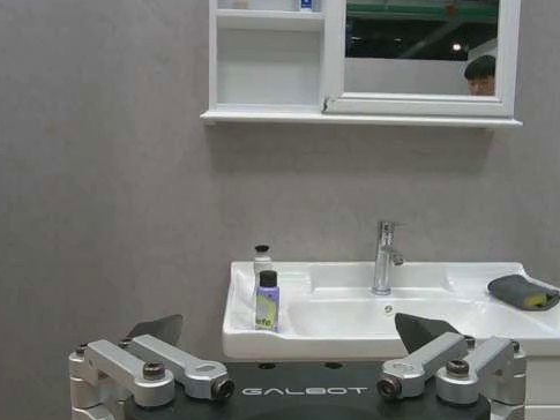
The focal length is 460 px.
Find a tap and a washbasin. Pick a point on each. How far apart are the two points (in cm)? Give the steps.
Tap: at (388, 257), depth ~ 115.5 cm
Washbasin: at (331, 316), depth ~ 111.1 cm
Offset in the image plane ~ 20.6 cm
Depth offset = 115.5 - 111.1 = 4.4 cm
Straight-line distance = sqrt(offset in the image plane**2 + depth offset**2) = sqrt(20.6**2 + 4.4**2) = 21.1 cm
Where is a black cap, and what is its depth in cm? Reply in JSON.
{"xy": [268, 276], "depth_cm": 84.1}
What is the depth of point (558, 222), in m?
1.265
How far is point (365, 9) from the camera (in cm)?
108.4
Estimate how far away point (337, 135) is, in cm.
119.9
